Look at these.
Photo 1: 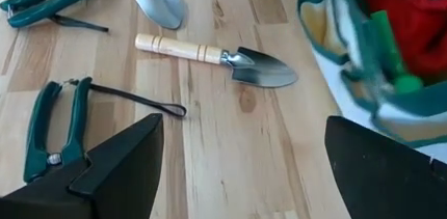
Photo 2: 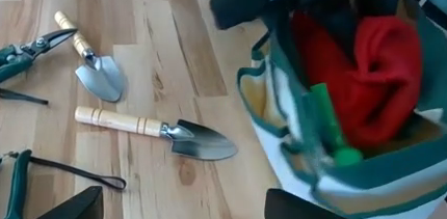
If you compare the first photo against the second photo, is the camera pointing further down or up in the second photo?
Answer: up
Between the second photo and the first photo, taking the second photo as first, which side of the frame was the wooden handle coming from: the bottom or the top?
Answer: the bottom
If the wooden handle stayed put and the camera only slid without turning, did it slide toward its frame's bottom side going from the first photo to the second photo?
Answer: no
